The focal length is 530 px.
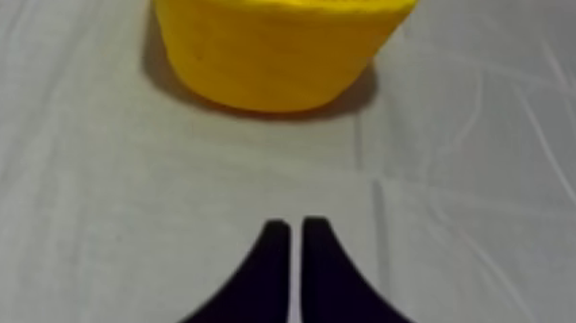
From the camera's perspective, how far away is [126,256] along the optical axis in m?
0.27

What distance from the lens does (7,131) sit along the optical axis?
0.981 feet

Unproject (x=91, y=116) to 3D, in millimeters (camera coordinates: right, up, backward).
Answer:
(-128, 28, -324)

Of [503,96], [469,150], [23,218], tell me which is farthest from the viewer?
[503,96]

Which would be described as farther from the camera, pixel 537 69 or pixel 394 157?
pixel 537 69

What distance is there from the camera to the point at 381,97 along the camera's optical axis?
40.7 centimetres

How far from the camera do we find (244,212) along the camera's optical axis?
31.0cm

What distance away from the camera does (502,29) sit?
53.9cm

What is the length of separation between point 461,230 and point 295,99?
144mm

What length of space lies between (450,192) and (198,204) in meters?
0.18

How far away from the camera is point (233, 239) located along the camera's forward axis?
0.30 metres

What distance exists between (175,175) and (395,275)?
5.74 inches

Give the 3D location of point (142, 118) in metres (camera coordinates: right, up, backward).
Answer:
(-0.095, 0.028, -0.335)

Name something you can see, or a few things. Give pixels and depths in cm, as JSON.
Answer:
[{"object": "counter", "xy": [552, 181], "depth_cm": 39.8}, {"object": "basket", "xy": [267, 61], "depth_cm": 31.3}]

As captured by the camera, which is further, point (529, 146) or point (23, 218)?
point (529, 146)

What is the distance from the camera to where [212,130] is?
34.4cm

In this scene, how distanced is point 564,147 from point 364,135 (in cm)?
20.4

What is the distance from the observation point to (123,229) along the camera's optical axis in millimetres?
282
